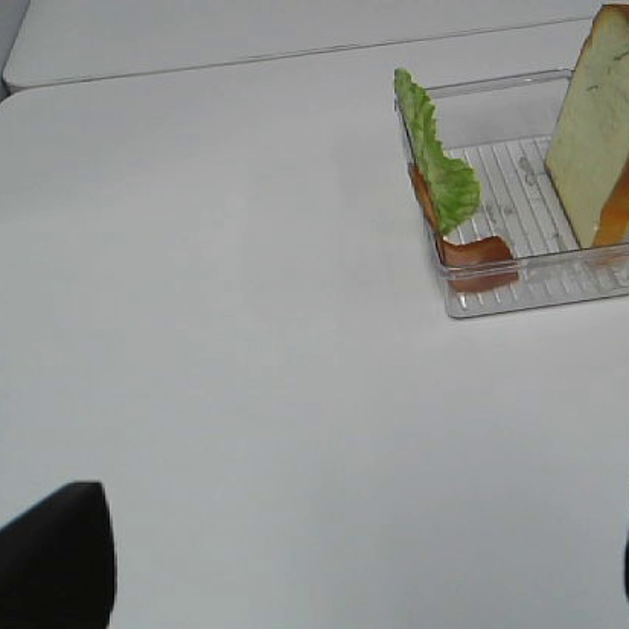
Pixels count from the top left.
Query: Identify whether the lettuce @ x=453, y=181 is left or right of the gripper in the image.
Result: right
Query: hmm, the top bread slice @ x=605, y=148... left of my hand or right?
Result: right
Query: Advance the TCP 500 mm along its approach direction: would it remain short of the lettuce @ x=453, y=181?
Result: no
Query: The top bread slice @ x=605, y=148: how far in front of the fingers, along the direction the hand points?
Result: 0.362 m
